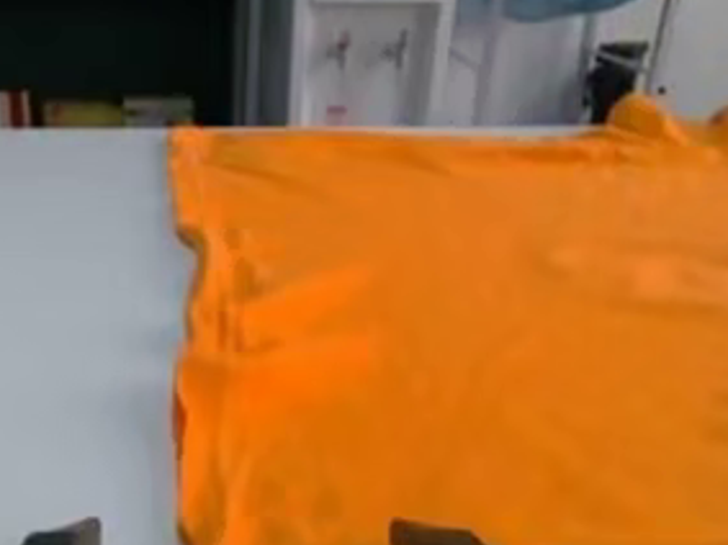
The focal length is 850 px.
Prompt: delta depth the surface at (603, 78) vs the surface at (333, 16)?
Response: 49.5 centimetres

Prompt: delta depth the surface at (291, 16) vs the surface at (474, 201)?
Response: 99.4 centimetres

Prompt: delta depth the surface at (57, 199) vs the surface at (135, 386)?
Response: 16.5 centimetres

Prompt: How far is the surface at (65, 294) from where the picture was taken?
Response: 36.5 centimetres

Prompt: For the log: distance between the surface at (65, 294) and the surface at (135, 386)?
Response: 8.5 centimetres

